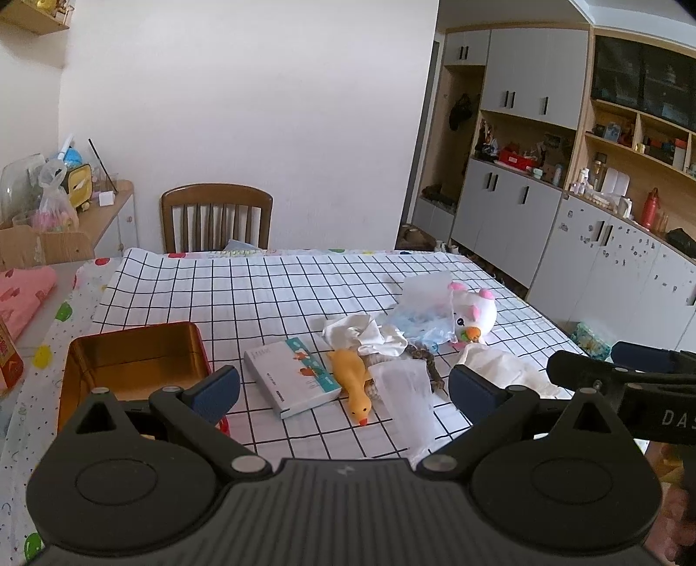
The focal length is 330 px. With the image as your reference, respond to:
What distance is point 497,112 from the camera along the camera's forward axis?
2.24 meters

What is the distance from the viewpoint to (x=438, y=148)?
316.6cm

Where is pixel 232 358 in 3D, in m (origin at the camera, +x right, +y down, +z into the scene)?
(-0.159, 0.098, 0.437)

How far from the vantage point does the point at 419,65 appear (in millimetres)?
1274

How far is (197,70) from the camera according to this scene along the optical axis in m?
0.95

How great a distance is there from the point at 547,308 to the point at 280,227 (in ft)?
6.45

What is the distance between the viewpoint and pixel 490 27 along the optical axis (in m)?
1.99

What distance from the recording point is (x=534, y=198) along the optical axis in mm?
2087

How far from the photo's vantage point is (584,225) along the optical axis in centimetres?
172.7

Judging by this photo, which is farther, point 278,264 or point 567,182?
point 567,182

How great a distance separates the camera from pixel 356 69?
1.19 meters

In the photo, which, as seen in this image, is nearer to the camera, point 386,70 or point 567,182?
point 386,70

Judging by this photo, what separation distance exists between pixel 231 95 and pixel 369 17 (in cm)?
70.9

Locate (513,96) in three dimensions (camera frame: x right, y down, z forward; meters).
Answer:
(1.370, -1.561, 2.034)

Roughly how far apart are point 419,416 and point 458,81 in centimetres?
356.0

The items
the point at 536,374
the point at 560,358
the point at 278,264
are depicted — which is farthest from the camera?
the point at 278,264

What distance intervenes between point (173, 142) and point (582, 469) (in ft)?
4.57

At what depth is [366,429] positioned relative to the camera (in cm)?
36.5

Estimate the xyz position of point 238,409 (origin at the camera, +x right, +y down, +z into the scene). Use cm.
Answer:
(-12.8, 14.5, 36.0)

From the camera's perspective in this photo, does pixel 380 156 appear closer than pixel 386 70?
No

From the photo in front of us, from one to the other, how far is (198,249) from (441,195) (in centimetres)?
257.6

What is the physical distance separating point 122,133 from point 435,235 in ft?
9.51

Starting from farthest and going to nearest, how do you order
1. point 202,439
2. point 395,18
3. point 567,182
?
1. point 567,182
2. point 395,18
3. point 202,439
